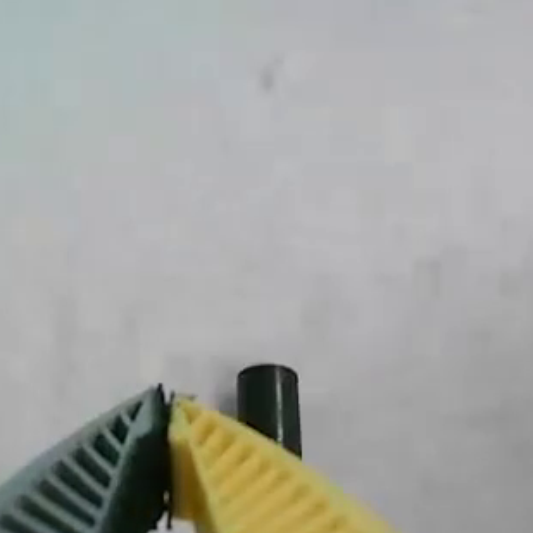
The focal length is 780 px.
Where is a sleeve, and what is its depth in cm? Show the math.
Position in the image: (269, 406)
Edges: (237, 411), (299, 411)
Apparent size = 299 - 237 = 62 px
Physical size: about 1.8 cm
Depth = focal length * physical size / apparent size = 780 * 1.8 / 62 = 22.6 cm
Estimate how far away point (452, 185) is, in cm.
28.7
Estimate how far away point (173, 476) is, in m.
0.118
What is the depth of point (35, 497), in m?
0.098
